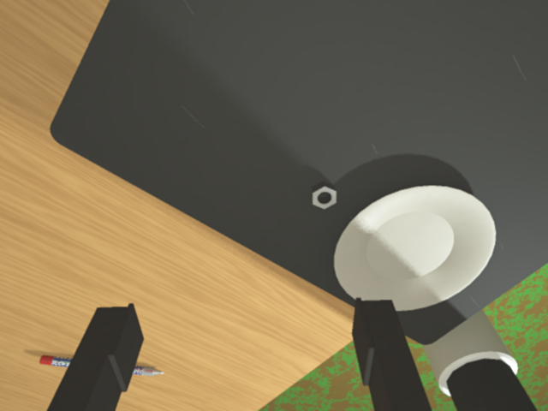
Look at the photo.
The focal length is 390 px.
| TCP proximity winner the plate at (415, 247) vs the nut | the nut |
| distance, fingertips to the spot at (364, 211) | 225 millimeters |
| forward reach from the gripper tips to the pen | 193 millimeters |
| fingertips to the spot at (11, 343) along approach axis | 198 millimeters |
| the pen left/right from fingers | left: 220 millimeters |
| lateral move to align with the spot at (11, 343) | left: 276 millimeters |
